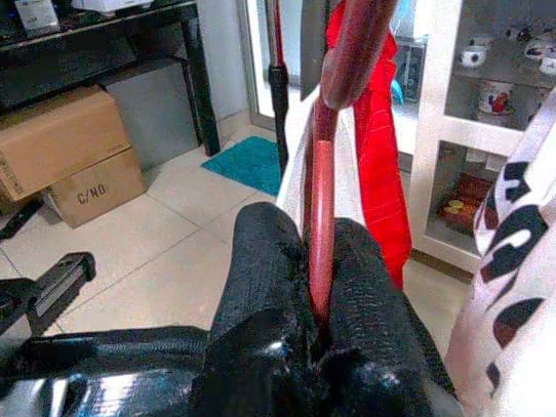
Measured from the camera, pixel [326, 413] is 6.2 cm away.
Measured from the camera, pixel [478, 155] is 100.3 cm away.
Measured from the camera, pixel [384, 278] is 7.1 cm away.
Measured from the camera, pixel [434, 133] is 96.7 cm away.
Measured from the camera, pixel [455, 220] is 116.6 cm away.
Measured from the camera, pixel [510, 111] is 89.5 cm away.
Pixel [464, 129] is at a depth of 92.6 cm.
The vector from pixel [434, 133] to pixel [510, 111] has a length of 16.0 cm.
